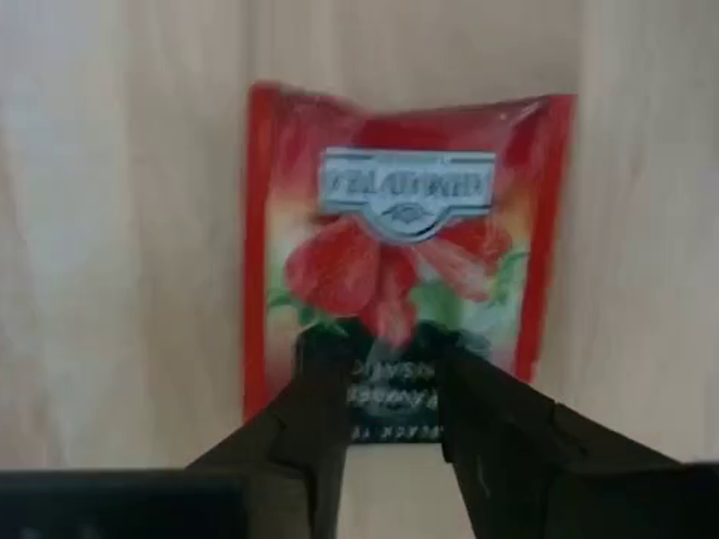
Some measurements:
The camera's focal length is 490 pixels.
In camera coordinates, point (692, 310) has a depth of 4.5 inches.
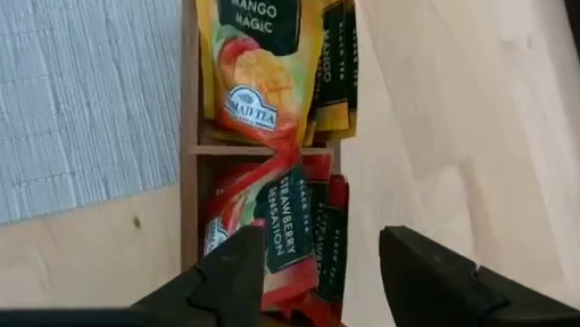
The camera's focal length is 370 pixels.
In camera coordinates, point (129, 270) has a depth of 8.1 inches.
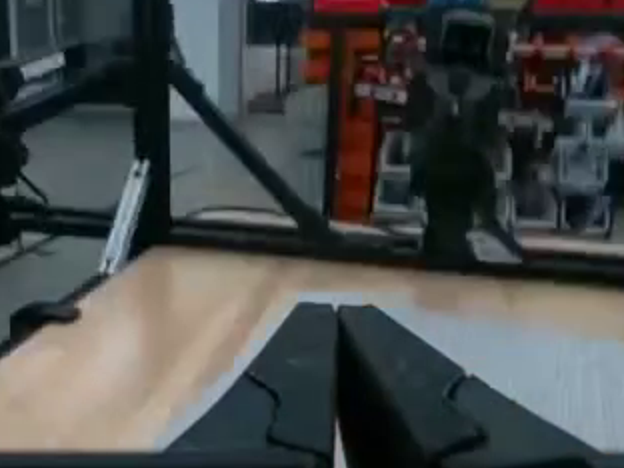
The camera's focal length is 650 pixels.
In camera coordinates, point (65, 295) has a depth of 25.4 inches.
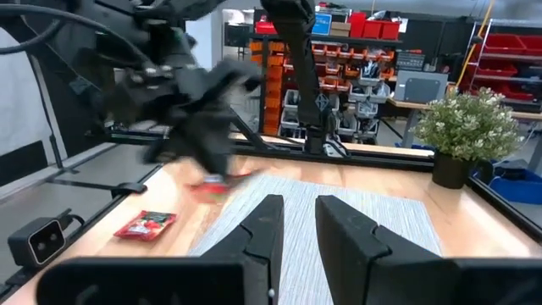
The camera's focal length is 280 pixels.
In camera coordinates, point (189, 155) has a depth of 11.8 inches.
